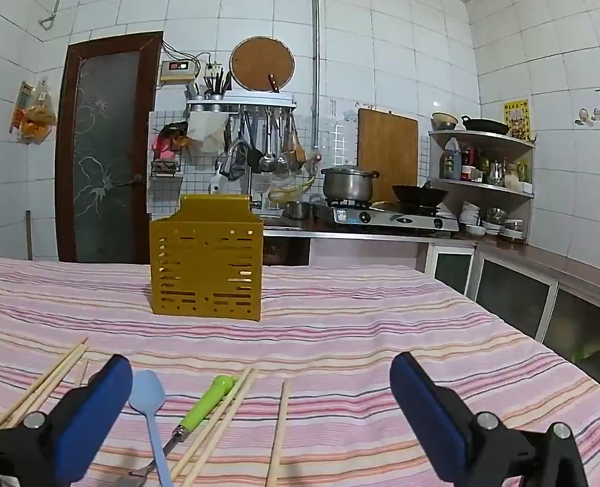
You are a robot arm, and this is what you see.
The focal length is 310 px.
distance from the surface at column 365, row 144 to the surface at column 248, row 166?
0.729 m
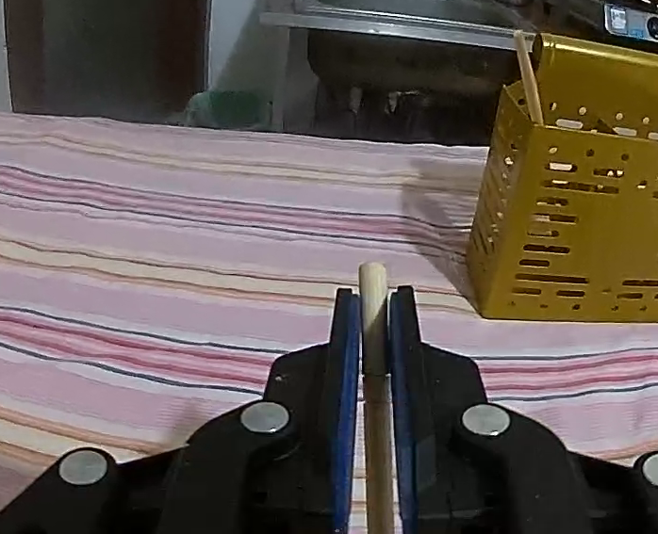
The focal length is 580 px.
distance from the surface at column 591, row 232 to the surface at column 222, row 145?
0.320 m
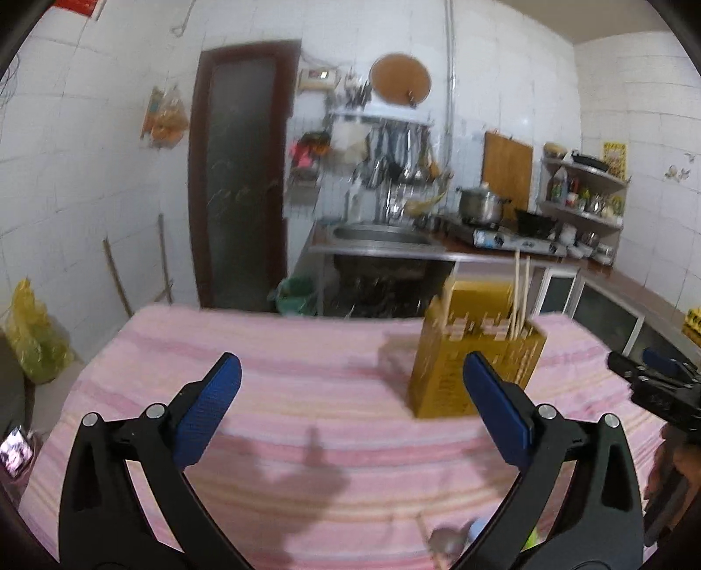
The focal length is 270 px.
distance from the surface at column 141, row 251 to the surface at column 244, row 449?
1.569 m
